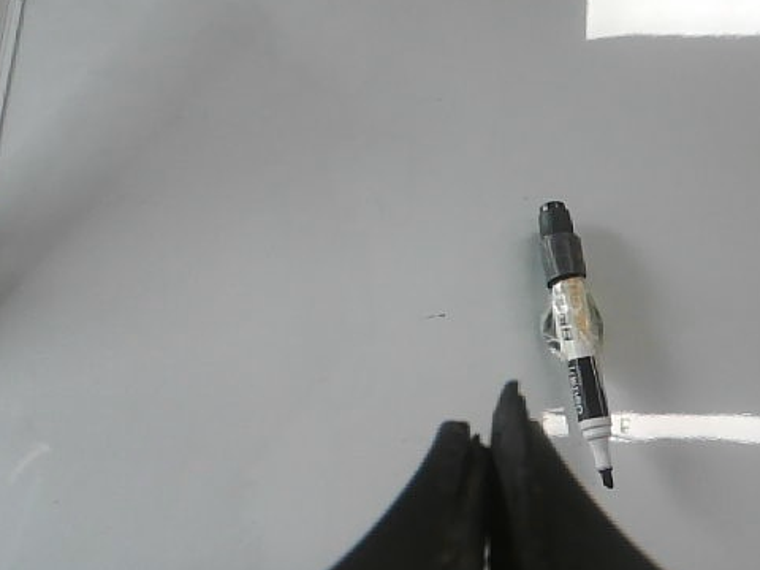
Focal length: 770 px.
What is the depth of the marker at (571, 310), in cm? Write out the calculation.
True size: about 13.5 cm
Edges: (552, 201), (603, 483)
Apparent size = sqrt((603 - 552)^2 + (483 - 201)^2) = 287 px
Distance from the camera = focal length * true size / apparent size = 770 * 13.5 / 287 = 36.2 cm
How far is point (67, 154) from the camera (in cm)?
40.2
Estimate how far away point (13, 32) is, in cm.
41.4
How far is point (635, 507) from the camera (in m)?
0.37
